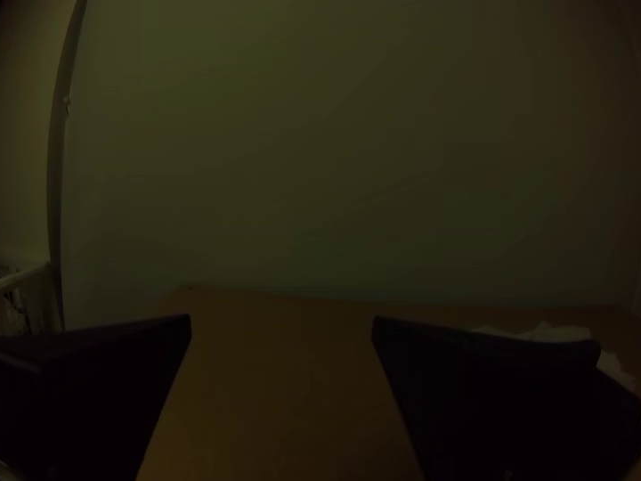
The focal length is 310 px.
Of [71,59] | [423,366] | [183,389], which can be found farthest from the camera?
[71,59]

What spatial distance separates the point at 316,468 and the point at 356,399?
0.328ft

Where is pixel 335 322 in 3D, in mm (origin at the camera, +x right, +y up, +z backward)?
(24, -124, -460)

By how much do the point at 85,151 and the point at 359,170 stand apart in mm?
585

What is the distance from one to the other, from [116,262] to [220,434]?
512 mm

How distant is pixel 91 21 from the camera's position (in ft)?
1.473

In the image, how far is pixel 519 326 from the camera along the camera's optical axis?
46.7 centimetres

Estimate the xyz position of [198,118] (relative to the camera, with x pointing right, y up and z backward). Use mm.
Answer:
(-223, 232, -517)

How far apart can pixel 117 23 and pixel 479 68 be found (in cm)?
81.3

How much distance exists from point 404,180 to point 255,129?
0.291 meters

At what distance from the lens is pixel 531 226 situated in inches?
23.28

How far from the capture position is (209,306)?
46.0 centimetres

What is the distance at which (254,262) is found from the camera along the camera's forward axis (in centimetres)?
57.2

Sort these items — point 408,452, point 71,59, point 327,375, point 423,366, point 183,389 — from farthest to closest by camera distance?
point 71,59 > point 327,375 > point 183,389 > point 408,452 > point 423,366

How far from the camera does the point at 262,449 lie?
20.4 cm

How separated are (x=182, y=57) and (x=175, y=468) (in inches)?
25.79

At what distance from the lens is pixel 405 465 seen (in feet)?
0.635

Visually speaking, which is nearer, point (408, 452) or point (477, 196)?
point (408, 452)

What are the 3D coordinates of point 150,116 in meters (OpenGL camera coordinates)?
(-0.329, 0.252, -0.509)

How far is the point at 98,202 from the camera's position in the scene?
1.748 feet

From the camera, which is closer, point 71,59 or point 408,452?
point 408,452

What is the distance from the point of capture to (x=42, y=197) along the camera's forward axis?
21.10 inches

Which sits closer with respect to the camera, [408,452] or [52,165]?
[408,452]
